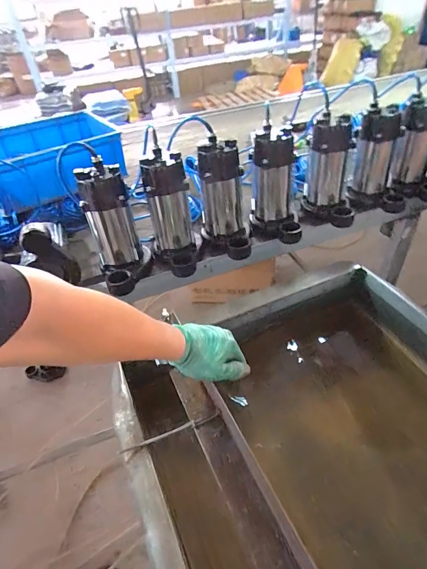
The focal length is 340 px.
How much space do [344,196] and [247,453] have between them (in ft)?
2.298

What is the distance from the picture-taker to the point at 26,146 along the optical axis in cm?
118.0

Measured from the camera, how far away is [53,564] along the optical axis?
3.387 ft

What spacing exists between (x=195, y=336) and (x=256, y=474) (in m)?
0.206

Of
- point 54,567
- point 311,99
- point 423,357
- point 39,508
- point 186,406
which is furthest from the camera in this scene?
point 311,99

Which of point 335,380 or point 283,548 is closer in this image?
point 283,548

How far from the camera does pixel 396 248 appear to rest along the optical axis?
106.7cm

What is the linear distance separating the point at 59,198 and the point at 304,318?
743mm

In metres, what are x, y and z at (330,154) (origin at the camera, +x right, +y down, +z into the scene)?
(0.286, -0.320, 0.833)

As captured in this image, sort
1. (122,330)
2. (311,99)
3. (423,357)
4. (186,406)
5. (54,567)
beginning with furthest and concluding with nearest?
(311,99)
(54,567)
(423,357)
(186,406)
(122,330)

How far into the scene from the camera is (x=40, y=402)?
1511 mm

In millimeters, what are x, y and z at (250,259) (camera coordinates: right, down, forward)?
(98, -65, 892)

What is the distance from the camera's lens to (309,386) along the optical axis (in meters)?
0.747

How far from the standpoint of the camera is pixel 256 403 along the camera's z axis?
75.4 cm

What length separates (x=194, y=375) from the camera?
50.7cm

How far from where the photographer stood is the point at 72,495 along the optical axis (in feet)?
3.942

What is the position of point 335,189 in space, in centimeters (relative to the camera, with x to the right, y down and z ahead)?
(32.1, -25.0, 89.1)

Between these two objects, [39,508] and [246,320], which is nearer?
[246,320]

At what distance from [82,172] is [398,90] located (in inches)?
33.91

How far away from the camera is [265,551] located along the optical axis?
1.279 ft

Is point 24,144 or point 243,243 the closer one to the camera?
point 243,243

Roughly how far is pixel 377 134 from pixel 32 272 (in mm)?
847

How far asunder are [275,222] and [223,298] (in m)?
1.006
